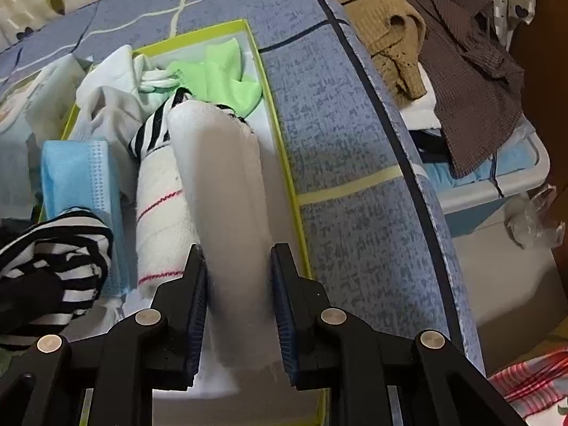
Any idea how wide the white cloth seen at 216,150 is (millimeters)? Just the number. 25
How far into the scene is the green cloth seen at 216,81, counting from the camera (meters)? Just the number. 0.228
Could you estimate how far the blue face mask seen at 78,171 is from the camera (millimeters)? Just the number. 143
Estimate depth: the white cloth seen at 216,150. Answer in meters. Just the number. 0.116
